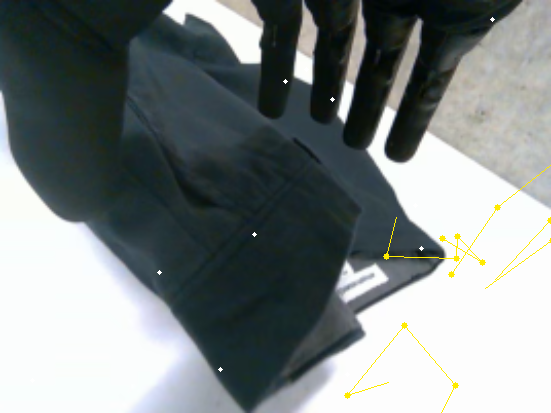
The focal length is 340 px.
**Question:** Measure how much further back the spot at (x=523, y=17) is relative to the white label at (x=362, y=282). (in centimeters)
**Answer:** Close to 27.0 centimeters.

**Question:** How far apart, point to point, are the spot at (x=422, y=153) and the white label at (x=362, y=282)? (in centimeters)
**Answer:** Just about 39.2 centimeters.

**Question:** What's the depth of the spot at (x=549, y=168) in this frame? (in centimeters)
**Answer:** The depth is 56.9 centimeters.

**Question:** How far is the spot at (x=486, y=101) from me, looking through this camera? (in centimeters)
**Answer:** Somewhere near 59.4 centimeters.

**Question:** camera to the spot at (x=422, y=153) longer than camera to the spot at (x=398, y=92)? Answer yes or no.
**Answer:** no

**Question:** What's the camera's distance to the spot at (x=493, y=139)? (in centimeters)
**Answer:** 60.5 centimeters or so.

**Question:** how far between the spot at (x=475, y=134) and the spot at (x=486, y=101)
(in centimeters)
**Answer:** Just about 5.9 centimeters.

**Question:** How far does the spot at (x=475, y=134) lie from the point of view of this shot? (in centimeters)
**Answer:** 62.0 centimeters or so.

